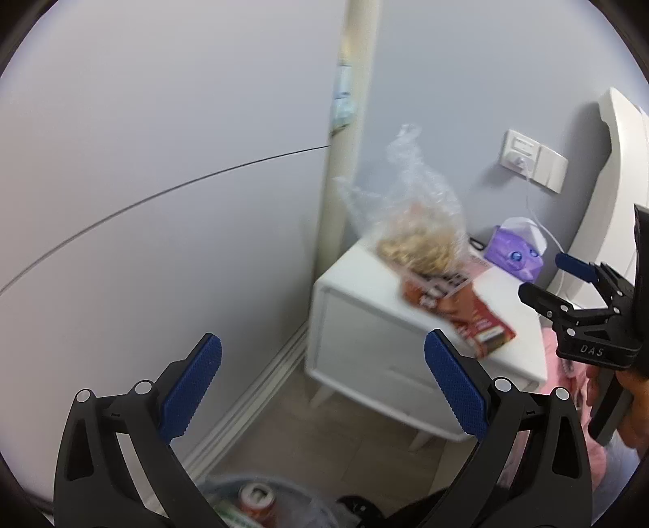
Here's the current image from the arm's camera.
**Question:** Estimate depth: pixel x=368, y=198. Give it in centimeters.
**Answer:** Roughly 35.7cm.

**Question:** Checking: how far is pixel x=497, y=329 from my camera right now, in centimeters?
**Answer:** Roughly 28.0cm.

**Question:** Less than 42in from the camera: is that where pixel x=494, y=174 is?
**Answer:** Yes.

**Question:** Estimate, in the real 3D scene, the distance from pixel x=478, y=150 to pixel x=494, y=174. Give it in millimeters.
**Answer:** Roughly 66mm.

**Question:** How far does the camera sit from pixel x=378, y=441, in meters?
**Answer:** Roughly 0.601m.

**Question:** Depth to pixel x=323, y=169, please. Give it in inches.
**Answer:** Roughly 21.2in.

